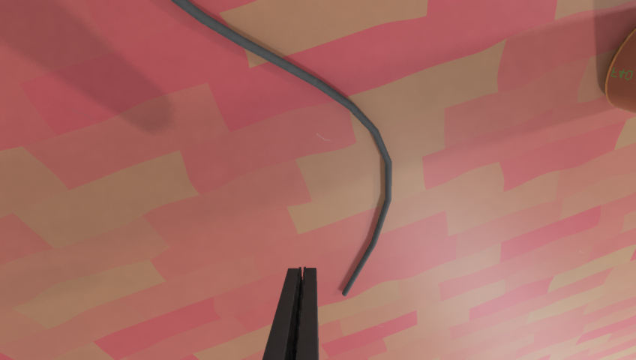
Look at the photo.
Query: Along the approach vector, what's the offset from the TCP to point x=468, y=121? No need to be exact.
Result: 5 centimeters
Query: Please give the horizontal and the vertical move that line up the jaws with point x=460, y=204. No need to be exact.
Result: 9 centimeters right, 0 centimeters up
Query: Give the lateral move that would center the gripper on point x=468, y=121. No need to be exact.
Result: 8 centimeters right
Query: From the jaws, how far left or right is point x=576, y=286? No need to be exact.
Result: 24 centimeters right
